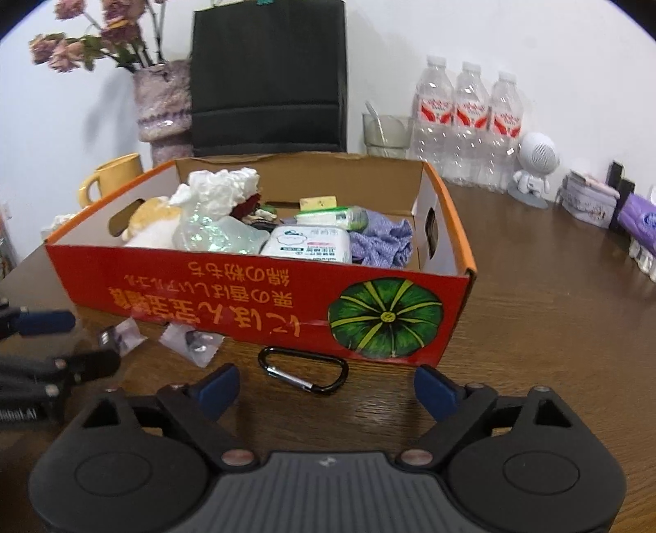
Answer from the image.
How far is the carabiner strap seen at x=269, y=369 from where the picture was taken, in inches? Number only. 6.8
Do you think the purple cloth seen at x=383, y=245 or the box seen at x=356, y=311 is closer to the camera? box
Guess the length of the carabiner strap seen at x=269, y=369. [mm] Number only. 53
